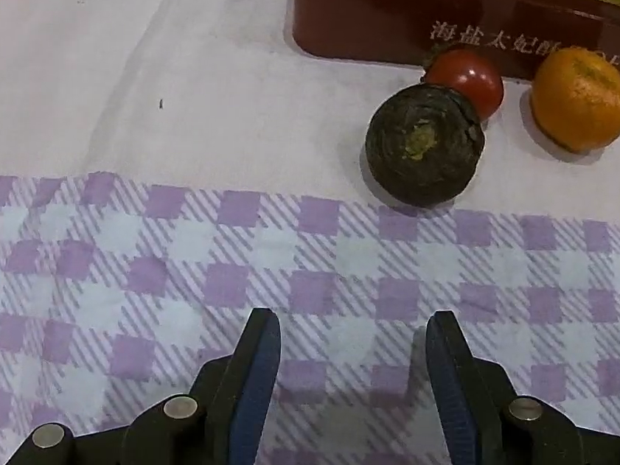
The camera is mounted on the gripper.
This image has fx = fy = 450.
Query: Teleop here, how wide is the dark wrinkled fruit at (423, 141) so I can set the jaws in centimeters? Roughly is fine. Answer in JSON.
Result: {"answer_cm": 4}
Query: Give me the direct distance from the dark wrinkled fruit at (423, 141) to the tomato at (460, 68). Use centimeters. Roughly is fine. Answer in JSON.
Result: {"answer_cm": 3}
